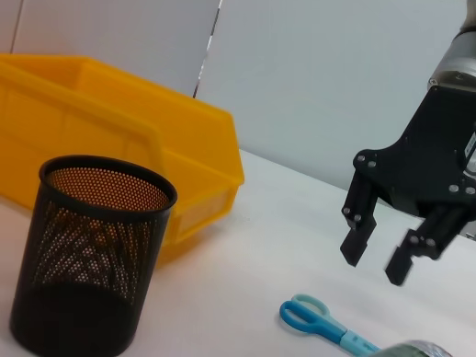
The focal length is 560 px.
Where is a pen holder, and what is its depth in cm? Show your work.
Pixel: (87, 265)
Edges: (25, 247), (152, 272)
Span in the image = √((152 − 25)² + (272 − 247)²) = 129 px
Actual span ≈ 7.6 cm
Depth = focal length × actual span ÷ span in the image = 560 × 7.6 ÷ 129 = 33.0 cm
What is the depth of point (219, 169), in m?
0.569
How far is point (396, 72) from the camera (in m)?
0.847
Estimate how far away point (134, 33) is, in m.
0.704
